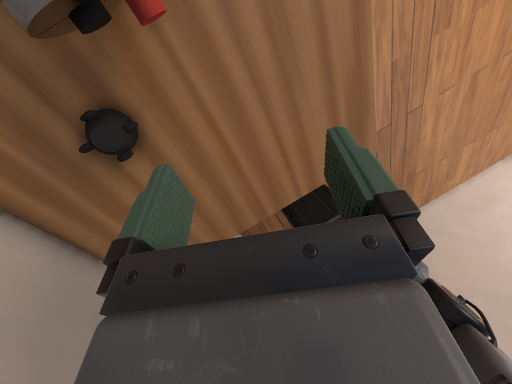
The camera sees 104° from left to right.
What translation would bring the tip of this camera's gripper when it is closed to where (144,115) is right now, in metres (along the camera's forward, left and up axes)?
(0.137, 0.147, 0.088)

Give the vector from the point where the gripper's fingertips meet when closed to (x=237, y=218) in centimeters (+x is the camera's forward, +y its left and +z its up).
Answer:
(29.1, 3.6, -7.1)

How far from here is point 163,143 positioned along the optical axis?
0.294 metres

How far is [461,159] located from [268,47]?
283.5 centimetres

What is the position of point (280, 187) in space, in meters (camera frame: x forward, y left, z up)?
(0.412, -0.051, 0.009)

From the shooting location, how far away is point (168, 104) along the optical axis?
269 mm

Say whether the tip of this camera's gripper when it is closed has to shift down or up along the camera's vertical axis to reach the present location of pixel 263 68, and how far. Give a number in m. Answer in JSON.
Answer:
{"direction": "up", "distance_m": 0.160}

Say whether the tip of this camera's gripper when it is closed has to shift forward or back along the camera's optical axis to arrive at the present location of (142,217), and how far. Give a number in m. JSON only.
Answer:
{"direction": "back", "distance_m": 0.035}

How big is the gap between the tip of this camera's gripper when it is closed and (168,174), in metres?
0.051

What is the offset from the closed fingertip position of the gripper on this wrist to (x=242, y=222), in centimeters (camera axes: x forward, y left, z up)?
(30.2, 2.6, -8.1)

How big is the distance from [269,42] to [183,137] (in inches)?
6.94

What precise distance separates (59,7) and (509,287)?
287.0 cm

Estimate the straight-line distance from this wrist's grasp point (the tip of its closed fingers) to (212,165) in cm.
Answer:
22.1

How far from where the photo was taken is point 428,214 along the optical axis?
2.309 metres

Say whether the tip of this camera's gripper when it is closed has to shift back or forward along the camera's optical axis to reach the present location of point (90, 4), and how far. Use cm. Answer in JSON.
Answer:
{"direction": "forward", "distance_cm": 2.1}

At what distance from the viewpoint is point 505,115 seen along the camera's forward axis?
1925 mm

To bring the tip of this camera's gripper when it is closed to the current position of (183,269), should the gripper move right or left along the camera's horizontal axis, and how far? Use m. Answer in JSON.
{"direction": "left", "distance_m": 0.021}

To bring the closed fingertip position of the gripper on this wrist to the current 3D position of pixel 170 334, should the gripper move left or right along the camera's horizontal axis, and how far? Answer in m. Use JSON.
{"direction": "left", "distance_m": 0.020}

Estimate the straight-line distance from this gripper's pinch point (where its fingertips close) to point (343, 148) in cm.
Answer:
5.7

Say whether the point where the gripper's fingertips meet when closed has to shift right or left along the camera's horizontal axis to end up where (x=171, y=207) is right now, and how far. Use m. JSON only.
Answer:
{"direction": "left", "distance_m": 0.046}
